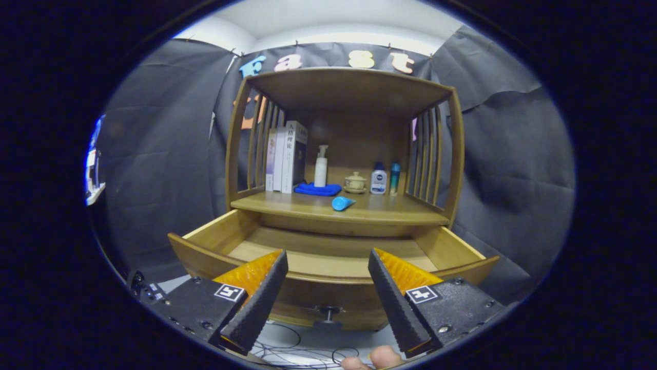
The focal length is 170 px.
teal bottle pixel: (393, 178)
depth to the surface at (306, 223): 0.467 m
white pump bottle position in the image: (321, 167)
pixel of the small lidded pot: (354, 182)
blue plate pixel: no blue plate in view
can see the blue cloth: yes
